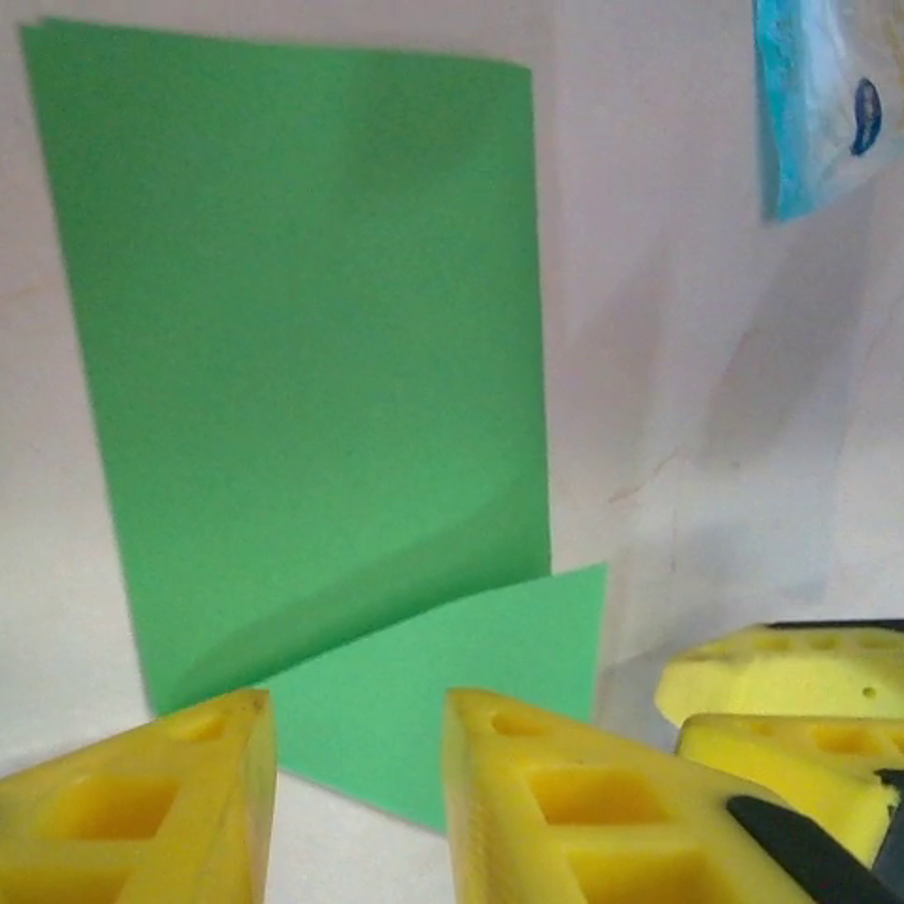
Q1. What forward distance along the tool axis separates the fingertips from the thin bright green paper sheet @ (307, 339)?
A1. 0.054 m

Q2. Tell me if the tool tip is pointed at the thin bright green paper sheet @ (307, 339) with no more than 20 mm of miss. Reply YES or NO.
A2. NO

